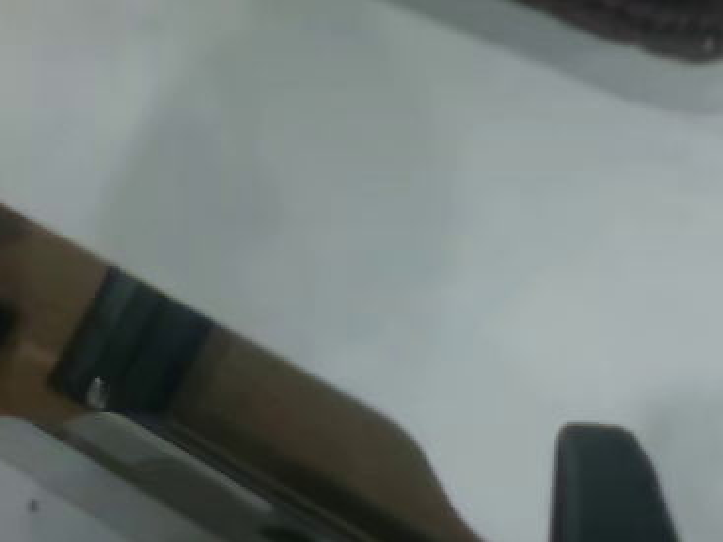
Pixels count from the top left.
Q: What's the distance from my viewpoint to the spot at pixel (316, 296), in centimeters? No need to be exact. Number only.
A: 52
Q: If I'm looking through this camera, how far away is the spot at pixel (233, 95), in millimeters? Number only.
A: 534
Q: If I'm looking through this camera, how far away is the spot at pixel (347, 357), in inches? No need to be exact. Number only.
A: 20
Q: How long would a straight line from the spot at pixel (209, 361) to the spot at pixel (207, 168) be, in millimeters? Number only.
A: 949
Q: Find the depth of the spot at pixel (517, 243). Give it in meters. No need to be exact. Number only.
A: 0.50
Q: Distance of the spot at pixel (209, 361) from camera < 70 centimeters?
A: No.
